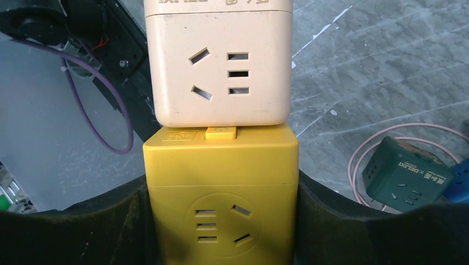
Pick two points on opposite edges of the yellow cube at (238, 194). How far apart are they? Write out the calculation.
Physical size ~ 5.6 cm
Edge pixels: (150, 194), (296, 194)
Size in the image = 296 - 150 = 146 px
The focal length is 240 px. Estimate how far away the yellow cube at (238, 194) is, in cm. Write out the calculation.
Depth = focal length * physical size / size in the image = 240 * 5.6 / 146 = 9.2 cm
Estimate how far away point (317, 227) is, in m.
0.075
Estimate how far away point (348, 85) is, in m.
0.279
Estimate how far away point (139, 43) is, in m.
0.353
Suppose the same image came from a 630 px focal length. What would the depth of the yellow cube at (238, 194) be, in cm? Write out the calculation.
Depth = focal length * physical size / size in the image = 630 * 5.6 / 146 = 24.2 cm
